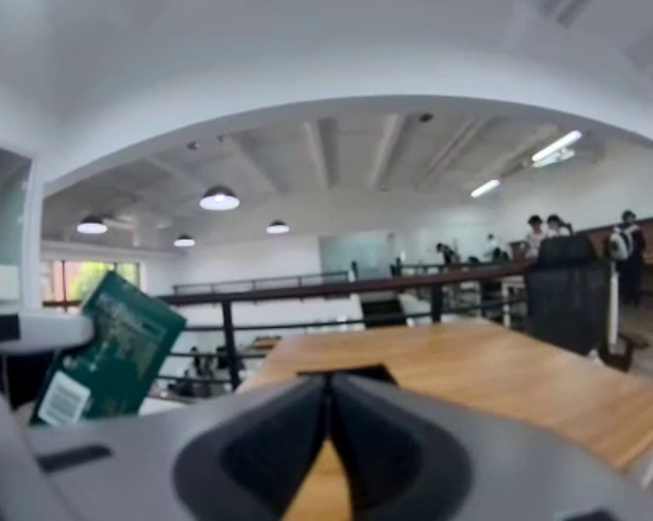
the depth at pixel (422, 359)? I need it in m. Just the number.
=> 0.716
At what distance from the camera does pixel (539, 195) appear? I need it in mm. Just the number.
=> 4369
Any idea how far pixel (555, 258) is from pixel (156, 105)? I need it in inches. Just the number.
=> 115.0
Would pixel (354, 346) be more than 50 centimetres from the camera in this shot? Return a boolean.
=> True
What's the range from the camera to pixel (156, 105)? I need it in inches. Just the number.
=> 58.8
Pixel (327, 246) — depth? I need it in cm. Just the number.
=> 669.4
